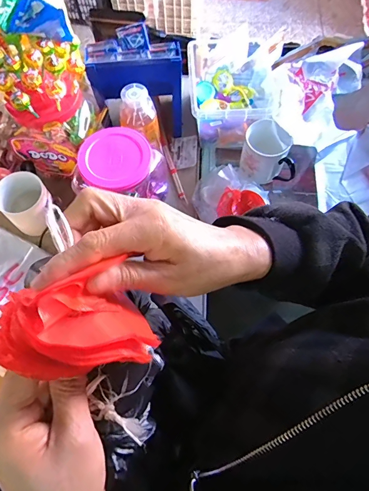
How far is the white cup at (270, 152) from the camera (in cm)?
69.0
